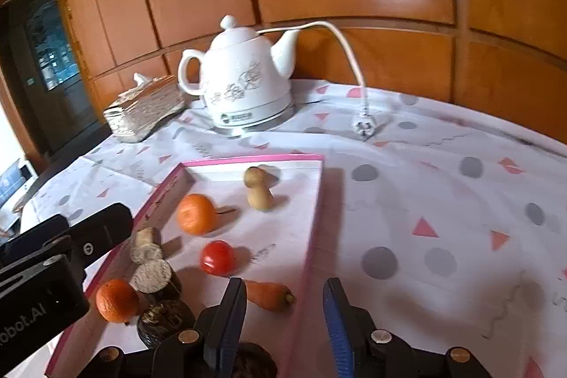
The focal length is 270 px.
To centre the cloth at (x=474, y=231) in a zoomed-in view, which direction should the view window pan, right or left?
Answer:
right
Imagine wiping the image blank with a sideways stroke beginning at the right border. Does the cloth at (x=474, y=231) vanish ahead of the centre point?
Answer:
yes
